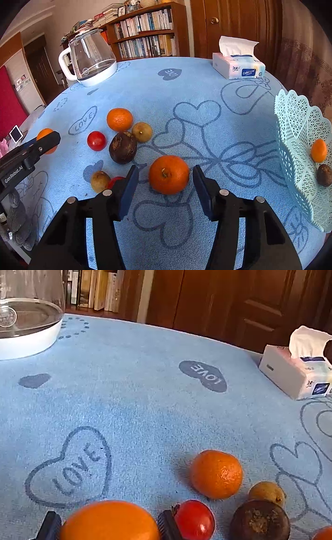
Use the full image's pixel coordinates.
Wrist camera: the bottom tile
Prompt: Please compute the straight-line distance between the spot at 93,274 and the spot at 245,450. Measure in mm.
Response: 1041 mm.

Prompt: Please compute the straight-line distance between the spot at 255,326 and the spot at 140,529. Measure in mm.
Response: 1292 mm.

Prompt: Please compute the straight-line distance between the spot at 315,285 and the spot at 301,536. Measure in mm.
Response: 1259 mm.

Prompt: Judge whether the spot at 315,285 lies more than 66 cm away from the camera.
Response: Yes.

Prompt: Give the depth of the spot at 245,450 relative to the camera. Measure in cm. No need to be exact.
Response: 26 cm.

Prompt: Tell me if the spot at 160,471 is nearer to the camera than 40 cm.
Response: Yes.

